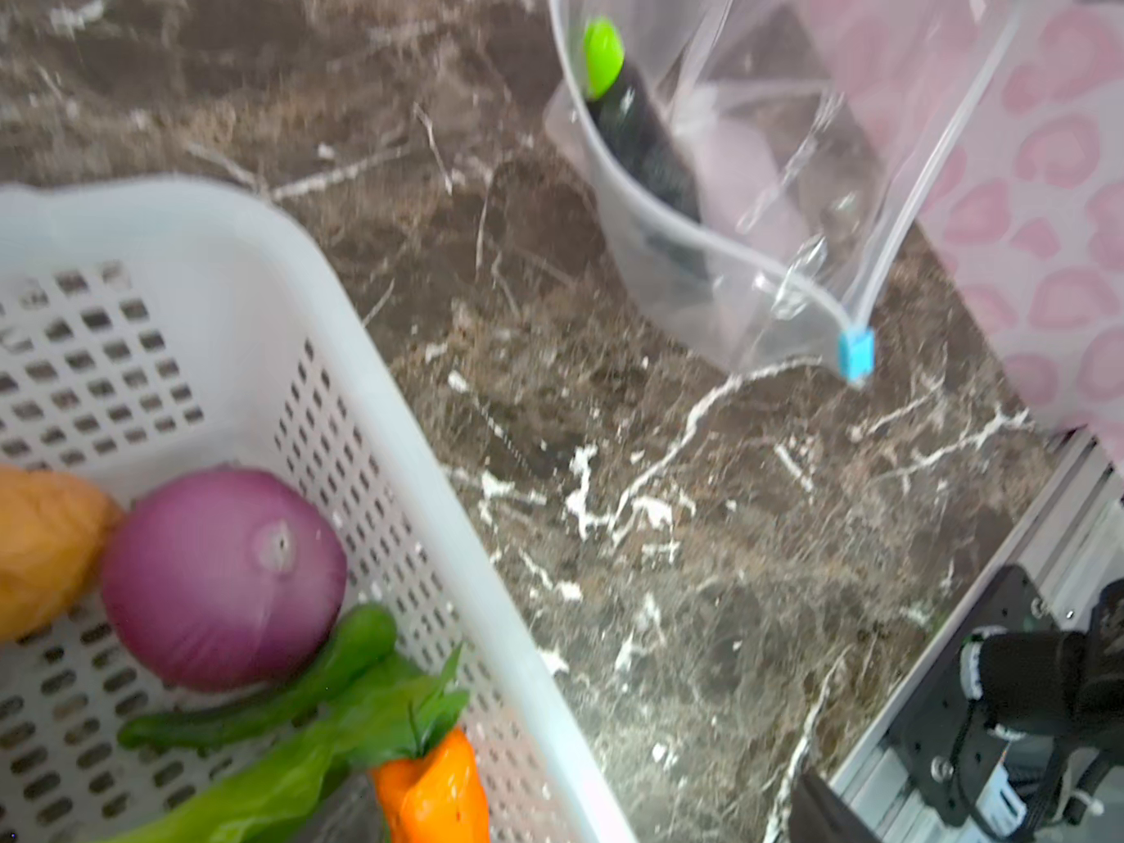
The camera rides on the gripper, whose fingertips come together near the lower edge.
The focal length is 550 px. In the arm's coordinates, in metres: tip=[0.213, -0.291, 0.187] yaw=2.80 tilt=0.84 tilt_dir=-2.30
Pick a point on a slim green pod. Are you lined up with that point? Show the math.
Slim green pod: pixel (291, 697)
Going straight down, the gripper lands at: (460, 746)
Error right in the picture ≈ -0.054 m
Error up in the picture ≈ 0.014 m
Picture right, in the arm's axes = (cos(yaw), sin(yaw)) = (cos(2.80), sin(2.80)) = (-0.942, 0.335)
Picture up, in the arm's axes = (-sin(yaw), cos(yaw)) = (-0.335, -0.942)
Move = error right × picture right + error up × picture up = -0.054 × (-0.942, 0.335) + 0.014 × (-0.335, -0.942) = (0.046, -0.031) m
Goal = tip + move = (0.213, -0.291) + (0.046, -0.031) = (0.259, -0.322) m
Length of the move = √(0.046² + (-0.031)²) = 0.055 m
Lined up (within 0.02 m)? 0.055 ≥ 0.02, so no
